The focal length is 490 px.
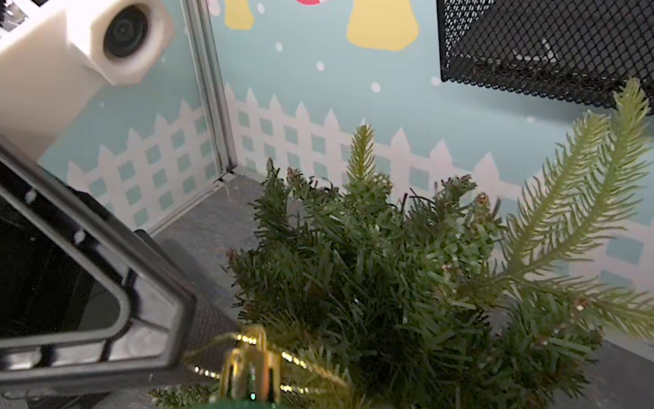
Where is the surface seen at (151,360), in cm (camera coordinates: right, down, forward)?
(-4.3, 3.5, 11.7)

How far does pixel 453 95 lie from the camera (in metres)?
0.656

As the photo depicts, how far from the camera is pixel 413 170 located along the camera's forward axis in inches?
29.52

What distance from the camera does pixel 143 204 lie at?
902 mm

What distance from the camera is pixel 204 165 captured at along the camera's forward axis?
1001 millimetres

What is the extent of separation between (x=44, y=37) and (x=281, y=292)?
0.427 ft

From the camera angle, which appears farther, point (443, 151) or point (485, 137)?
point (443, 151)

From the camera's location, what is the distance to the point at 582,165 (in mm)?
262

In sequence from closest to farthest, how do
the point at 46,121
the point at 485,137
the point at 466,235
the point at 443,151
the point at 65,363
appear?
the point at 65,363 < the point at 46,121 < the point at 466,235 < the point at 485,137 < the point at 443,151

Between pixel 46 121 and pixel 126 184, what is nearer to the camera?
pixel 46 121

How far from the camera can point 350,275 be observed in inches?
9.20

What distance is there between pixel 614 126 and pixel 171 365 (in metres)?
0.238

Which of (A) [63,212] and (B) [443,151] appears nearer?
(A) [63,212]

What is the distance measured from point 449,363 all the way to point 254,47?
0.705 meters

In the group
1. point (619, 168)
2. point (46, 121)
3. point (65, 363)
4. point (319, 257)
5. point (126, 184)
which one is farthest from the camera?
point (126, 184)

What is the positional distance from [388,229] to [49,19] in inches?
6.13

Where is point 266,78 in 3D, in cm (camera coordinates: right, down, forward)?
(-11.1, -20.9, 85.6)

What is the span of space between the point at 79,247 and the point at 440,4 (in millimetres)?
354

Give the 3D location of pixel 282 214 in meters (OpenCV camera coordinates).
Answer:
(-0.026, 0.004, 0.274)

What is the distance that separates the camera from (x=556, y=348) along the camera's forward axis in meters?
0.237

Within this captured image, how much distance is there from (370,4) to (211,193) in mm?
450

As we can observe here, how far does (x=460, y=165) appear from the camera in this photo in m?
0.699

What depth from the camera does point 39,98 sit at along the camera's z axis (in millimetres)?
156
